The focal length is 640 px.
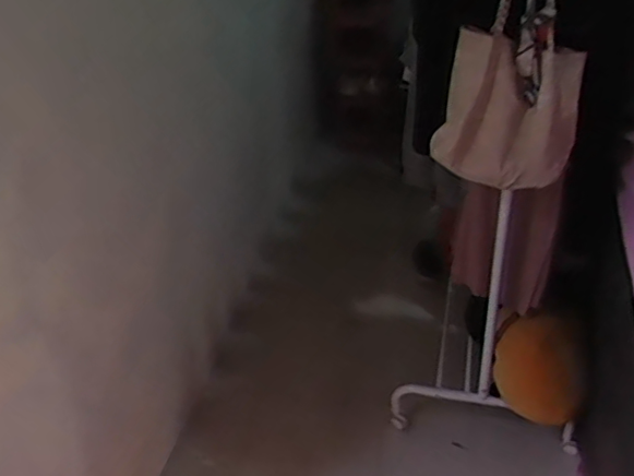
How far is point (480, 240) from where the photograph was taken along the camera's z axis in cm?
147.8

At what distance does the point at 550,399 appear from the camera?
5.259 ft

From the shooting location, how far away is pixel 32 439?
1176 mm

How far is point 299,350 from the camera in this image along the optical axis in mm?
2153

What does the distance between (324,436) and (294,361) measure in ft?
1.010

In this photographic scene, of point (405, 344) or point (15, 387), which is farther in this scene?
point (405, 344)

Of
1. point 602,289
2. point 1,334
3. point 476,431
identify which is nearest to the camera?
point 1,334

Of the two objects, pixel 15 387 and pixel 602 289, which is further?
pixel 602 289

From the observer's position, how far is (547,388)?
1605 mm

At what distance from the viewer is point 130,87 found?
1569mm

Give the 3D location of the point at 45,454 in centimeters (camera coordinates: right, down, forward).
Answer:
(-51.2, 40.8, 121.0)

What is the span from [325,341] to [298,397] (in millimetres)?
233

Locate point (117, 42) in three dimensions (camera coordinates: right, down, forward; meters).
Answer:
(-0.457, -0.448, 1.468)

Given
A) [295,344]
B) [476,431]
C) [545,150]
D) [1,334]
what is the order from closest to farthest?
[1,334], [545,150], [476,431], [295,344]

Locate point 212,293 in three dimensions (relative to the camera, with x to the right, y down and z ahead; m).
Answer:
(-0.346, 0.182, 2.118)

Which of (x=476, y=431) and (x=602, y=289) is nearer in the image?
(x=602, y=289)

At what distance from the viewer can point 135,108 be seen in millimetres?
1606

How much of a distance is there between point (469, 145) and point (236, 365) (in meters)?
1.154

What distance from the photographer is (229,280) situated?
222.6 centimetres

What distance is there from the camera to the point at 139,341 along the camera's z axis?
1.831 meters

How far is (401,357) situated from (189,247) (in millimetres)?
792

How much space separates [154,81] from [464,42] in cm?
80.1

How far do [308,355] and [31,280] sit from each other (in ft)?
3.472
